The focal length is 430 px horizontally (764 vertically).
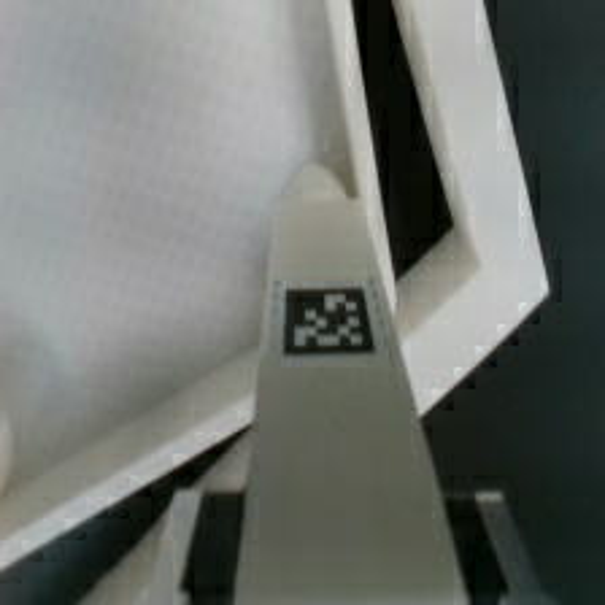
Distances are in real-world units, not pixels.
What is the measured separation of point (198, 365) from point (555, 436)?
168mm

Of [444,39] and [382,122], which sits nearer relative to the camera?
[444,39]

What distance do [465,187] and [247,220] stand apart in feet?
0.275

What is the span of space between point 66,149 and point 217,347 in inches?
2.88

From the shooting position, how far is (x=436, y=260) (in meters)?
0.175

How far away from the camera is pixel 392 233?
18.0 centimetres

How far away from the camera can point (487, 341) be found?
0.160m

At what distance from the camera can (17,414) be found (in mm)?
191

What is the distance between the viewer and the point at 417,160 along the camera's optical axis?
174 millimetres

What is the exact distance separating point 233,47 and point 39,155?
8.1cm

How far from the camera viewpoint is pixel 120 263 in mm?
177

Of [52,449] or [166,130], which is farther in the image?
[52,449]

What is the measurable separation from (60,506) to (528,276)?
0.194m

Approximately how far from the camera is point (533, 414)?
20.1cm

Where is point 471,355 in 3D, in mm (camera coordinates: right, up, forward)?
(62, -12, 161)

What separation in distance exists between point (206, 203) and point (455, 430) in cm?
12.8

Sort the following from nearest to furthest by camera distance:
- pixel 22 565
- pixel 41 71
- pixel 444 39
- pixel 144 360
pixel 444 39, pixel 41 71, pixel 144 360, pixel 22 565

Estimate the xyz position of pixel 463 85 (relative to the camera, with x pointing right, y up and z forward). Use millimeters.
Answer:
(51, 39, 140)

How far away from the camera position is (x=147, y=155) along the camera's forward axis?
0.168 meters

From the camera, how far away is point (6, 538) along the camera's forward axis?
0.606ft

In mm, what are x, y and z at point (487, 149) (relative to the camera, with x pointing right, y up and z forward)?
(61, 28, 145)

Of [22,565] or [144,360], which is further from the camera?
[22,565]

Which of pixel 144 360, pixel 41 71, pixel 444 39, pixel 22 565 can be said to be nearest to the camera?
pixel 444 39
